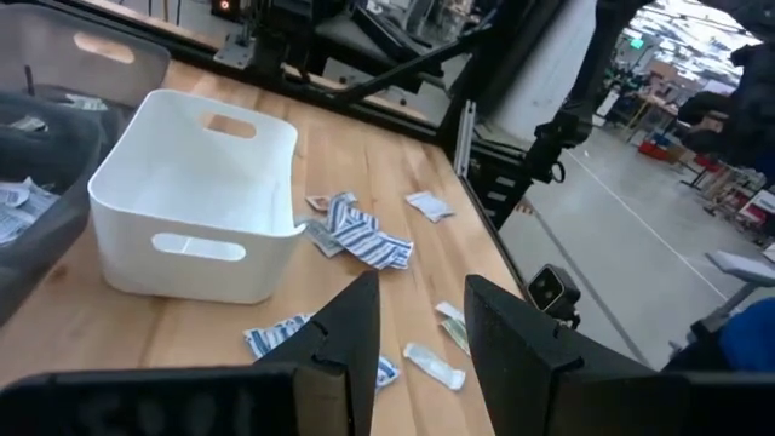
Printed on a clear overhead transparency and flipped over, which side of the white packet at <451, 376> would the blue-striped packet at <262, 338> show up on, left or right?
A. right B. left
A
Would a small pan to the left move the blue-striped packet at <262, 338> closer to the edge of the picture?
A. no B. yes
A
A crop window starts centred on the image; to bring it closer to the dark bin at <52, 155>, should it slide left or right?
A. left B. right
A
